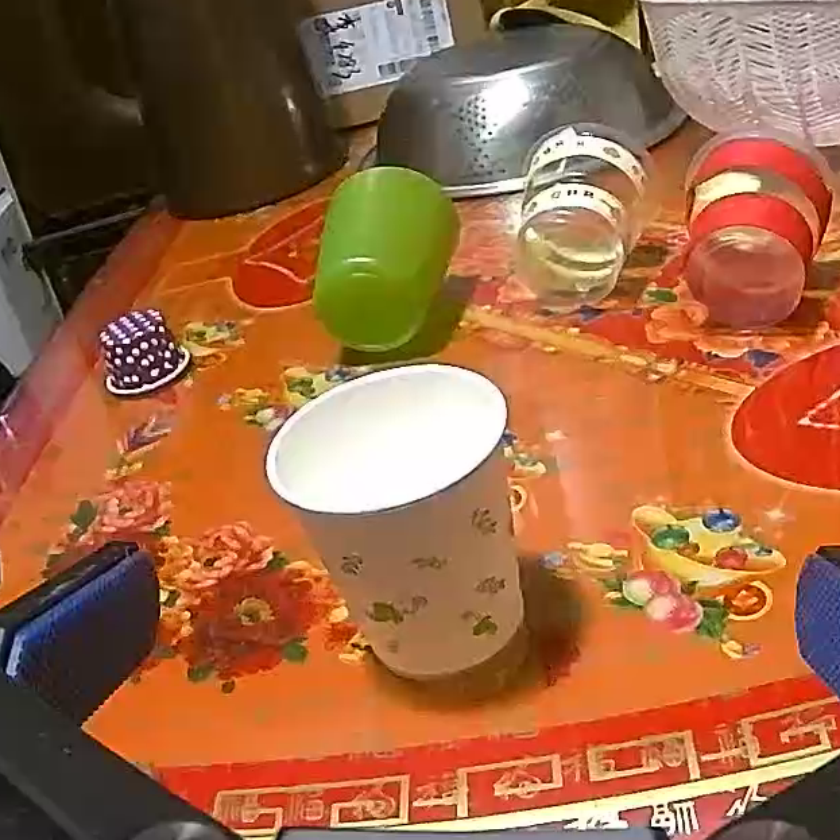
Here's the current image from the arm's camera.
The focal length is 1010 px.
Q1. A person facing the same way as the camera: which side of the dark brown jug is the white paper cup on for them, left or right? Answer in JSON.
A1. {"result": "right"}

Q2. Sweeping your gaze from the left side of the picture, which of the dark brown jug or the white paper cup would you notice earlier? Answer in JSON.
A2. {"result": "the dark brown jug"}

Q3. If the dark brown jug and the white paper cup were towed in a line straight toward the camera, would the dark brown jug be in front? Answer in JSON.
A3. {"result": "no"}

